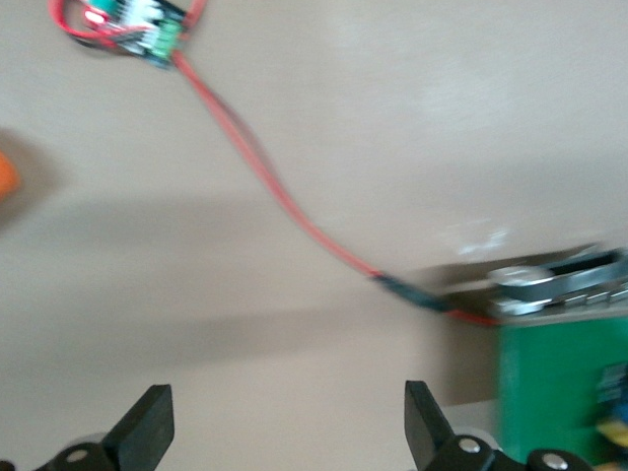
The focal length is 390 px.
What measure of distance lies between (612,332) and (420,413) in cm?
17.6

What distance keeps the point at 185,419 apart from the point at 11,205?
188mm

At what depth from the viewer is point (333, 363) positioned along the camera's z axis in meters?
0.291

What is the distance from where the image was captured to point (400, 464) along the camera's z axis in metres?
0.315

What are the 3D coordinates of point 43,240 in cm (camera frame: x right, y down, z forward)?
(-17.6, 0.3, 25.4)

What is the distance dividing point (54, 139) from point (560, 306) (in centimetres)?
32.2

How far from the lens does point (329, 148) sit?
0.259 m

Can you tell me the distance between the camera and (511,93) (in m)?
0.262

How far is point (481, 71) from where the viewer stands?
258mm

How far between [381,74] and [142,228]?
0.185 m

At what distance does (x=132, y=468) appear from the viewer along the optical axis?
0.377ft

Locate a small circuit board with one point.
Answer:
(142, 22)

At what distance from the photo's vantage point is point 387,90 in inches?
10.03

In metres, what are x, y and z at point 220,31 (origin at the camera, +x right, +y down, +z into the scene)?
(-0.056, -0.123, 0.239)

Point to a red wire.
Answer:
(273, 189)

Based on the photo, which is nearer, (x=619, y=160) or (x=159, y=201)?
(x=159, y=201)

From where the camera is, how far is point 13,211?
0.249 metres

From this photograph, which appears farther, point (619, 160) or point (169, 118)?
point (619, 160)
